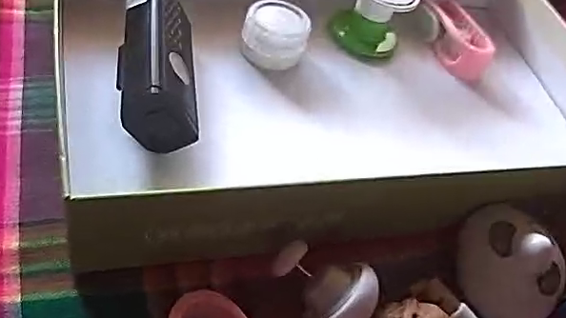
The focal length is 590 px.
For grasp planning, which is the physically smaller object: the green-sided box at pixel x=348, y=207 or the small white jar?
small white jar

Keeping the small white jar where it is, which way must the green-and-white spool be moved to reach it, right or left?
left

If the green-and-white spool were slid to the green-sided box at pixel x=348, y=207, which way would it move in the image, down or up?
down

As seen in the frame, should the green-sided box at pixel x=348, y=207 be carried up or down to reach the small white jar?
up

